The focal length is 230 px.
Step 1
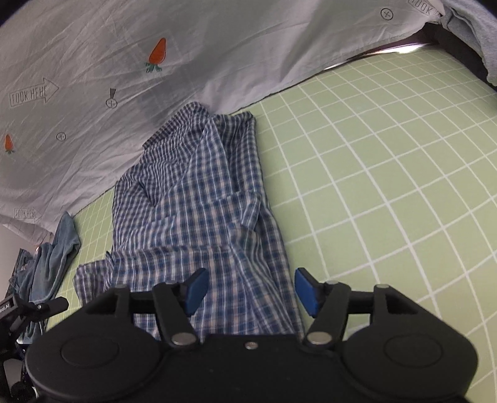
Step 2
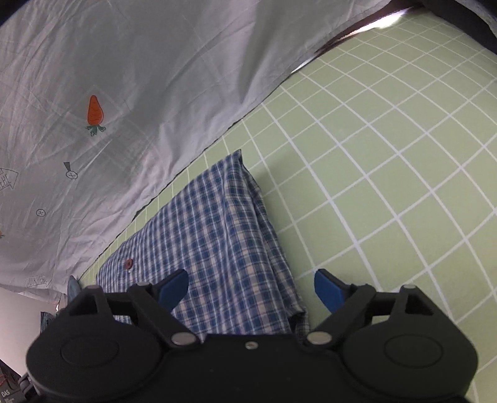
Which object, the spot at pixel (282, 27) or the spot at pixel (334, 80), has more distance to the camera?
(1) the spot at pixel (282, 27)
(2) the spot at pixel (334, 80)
2
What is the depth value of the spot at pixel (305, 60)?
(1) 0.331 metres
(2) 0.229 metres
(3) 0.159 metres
2
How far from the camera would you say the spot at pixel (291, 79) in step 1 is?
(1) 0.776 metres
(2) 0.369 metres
2
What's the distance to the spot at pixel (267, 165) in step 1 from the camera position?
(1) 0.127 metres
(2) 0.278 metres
2
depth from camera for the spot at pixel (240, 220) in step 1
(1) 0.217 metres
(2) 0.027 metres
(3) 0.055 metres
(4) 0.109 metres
1
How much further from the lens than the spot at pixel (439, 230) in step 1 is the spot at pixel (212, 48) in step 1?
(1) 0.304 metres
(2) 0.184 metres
2
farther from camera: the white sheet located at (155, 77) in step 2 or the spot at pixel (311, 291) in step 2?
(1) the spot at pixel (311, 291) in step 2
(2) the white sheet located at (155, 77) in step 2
2
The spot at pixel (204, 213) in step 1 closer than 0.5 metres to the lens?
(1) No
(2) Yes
2
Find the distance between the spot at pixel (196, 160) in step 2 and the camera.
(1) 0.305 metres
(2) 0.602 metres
1
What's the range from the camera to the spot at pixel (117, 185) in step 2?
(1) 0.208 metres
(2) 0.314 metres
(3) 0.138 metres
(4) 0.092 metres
2
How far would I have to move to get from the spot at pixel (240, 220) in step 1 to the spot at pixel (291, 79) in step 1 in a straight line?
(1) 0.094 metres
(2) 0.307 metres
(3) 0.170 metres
2
